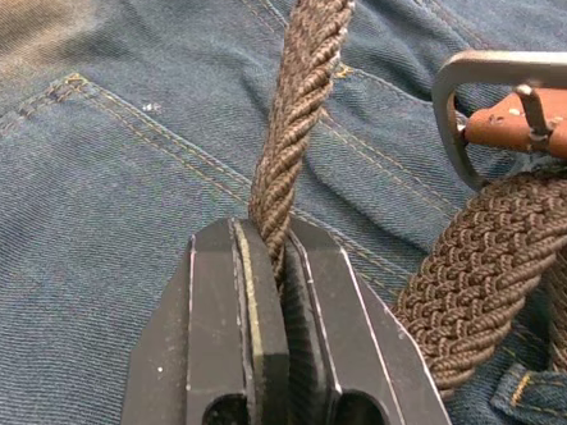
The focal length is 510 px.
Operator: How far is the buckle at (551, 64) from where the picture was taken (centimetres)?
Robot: 10.0
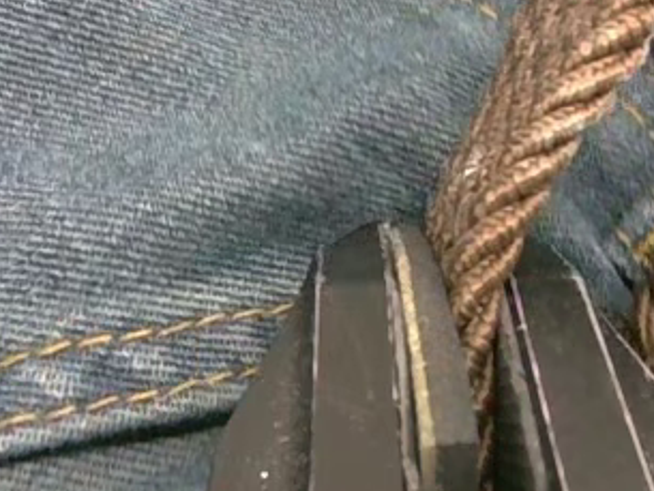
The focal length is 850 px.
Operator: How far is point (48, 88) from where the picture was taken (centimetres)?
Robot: 10.1
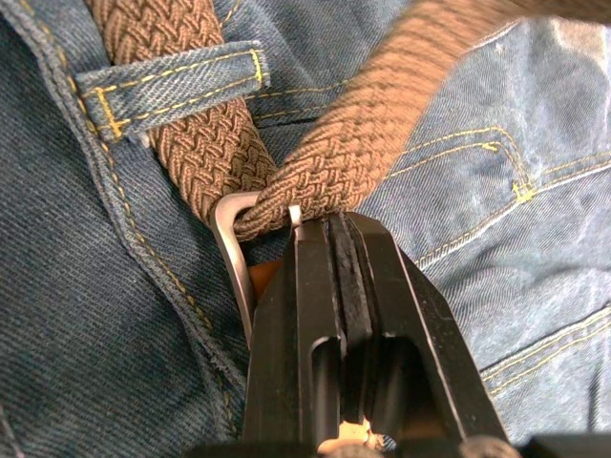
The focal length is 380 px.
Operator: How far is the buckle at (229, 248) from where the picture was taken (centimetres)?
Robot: 8.6
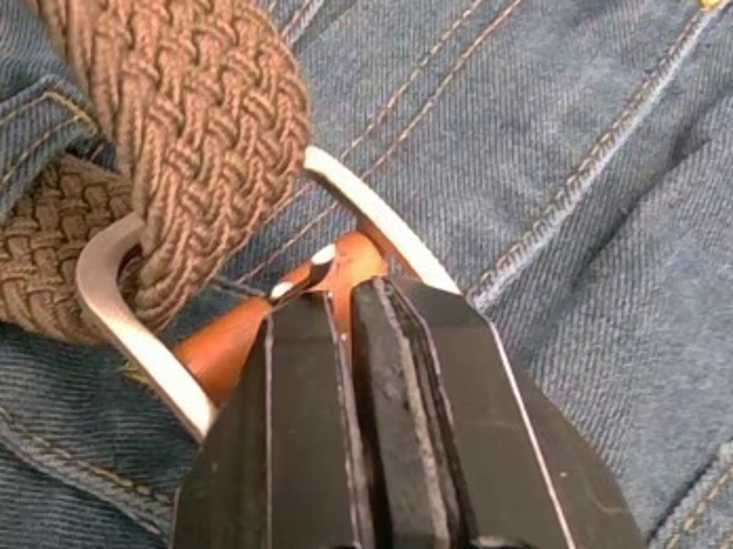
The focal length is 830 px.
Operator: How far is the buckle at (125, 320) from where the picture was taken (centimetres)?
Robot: 10.1
